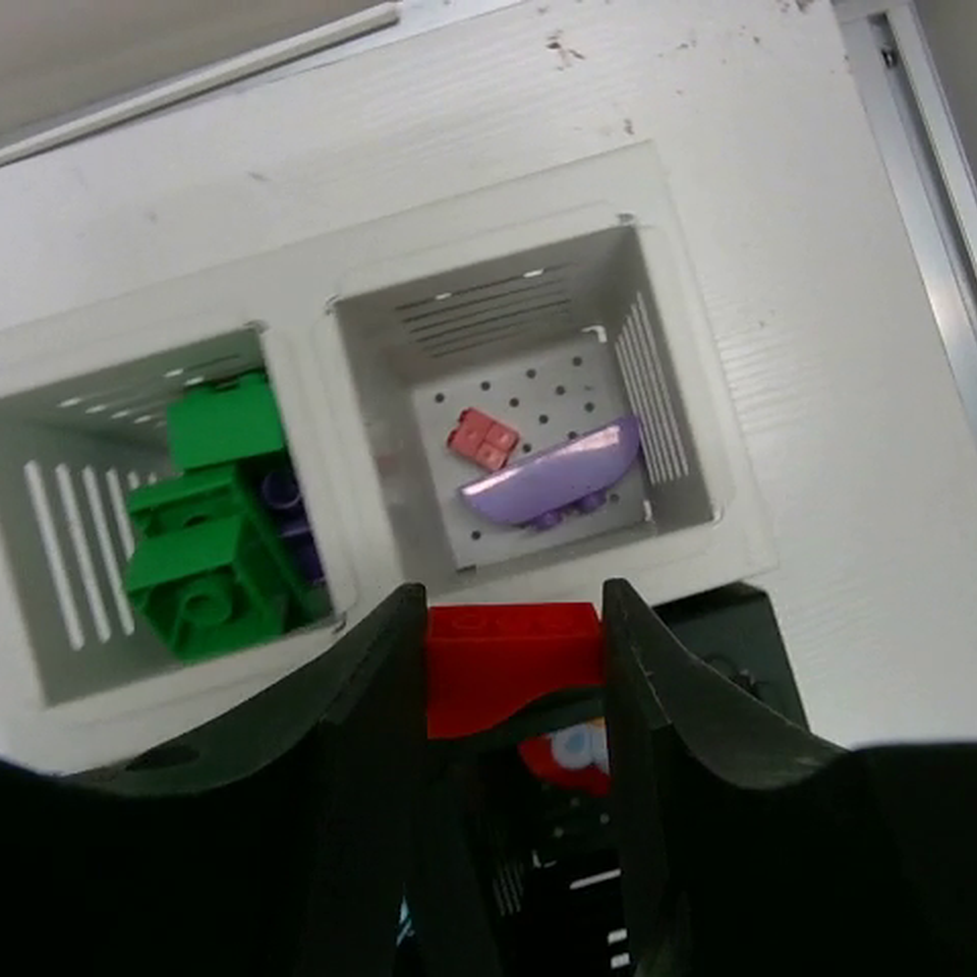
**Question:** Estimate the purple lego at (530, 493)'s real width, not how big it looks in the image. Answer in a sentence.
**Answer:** I'd put it at 0.019 m.

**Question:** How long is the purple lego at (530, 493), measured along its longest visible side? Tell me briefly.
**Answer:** 0.055 m, roughly.

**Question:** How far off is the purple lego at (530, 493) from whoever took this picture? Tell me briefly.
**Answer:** 0.265 m or so.

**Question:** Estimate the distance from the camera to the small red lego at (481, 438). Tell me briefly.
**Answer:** Estimated at 0.278 m.

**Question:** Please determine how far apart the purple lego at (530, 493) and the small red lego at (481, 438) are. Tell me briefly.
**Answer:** ~0.029 m

